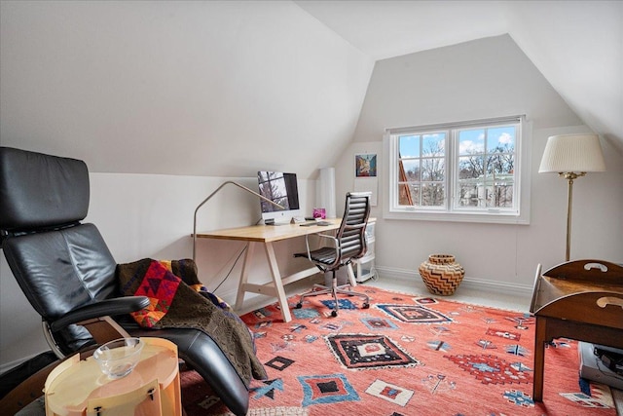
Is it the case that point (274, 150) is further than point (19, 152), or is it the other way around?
point (274, 150)

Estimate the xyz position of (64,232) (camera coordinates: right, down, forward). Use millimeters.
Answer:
(-1253, 124, 1834)

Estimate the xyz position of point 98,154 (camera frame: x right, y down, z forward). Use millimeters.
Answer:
(-1379, -347, 2342)

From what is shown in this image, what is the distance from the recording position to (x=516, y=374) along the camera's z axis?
82.1 inches

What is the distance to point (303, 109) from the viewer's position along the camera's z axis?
11.3 feet

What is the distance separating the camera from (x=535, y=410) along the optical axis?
1.76 meters

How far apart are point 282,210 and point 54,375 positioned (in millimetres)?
2618

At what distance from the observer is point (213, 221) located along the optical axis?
3.24 m

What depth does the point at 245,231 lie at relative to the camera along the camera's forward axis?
10.1 feet

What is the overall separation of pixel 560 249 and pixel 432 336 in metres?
1.72

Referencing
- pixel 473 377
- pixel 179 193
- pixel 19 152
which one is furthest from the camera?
pixel 179 193

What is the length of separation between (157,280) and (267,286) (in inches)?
45.2

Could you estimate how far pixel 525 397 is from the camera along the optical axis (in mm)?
1862

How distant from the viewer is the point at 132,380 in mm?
1146

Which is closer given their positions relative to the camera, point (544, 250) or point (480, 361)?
point (480, 361)

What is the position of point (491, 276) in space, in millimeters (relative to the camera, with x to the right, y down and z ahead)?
(1844, 700, 3709)

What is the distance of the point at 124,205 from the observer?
256 centimetres

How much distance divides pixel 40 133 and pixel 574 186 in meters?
4.10

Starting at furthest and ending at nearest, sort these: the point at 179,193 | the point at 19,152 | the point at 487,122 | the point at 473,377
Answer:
the point at 487,122
the point at 179,193
the point at 473,377
the point at 19,152

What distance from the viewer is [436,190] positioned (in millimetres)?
4051

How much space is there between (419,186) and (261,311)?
226cm

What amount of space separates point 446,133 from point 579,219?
57.8 inches

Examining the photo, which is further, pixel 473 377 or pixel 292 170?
pixel 292 170
